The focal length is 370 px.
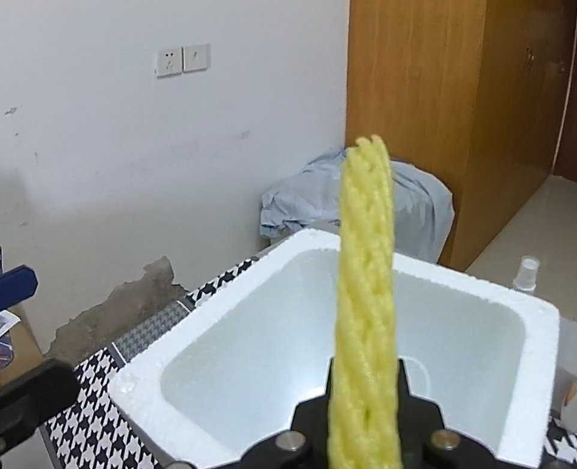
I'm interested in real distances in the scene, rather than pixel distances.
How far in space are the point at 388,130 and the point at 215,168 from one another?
0.715m

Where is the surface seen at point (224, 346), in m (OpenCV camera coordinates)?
(-0.036, 0.058, 0.190)

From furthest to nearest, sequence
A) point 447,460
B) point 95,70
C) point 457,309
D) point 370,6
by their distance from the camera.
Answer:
point 370,6
point 95,70
point 457,309
point 447,460

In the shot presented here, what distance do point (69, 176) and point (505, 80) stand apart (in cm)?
162.5

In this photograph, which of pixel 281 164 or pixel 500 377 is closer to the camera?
pixel 500 377

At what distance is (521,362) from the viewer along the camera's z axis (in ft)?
0.455

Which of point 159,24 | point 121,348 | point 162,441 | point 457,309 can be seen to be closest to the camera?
point 162,441

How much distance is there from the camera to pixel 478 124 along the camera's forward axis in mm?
1202

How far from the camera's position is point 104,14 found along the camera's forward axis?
2.564ft

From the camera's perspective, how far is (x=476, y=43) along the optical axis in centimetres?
102.9

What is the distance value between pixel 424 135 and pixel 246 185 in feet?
2.290

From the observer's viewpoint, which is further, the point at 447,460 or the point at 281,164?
the point at 281,164

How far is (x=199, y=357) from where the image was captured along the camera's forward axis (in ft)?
0.578

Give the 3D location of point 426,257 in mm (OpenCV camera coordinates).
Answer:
(515, 84, 1312)

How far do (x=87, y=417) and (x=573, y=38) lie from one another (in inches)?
152.38

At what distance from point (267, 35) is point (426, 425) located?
132.0cm

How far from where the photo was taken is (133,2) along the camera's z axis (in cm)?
82.0

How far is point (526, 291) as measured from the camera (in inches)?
10.56

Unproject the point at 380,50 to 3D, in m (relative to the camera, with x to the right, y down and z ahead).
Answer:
(0.331, -0.751, 1.325)

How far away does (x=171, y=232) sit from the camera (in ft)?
3.928

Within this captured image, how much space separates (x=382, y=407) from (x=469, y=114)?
1333 millimetres

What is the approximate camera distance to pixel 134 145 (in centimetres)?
100.6

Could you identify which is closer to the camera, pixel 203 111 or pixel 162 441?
pixel 162 441
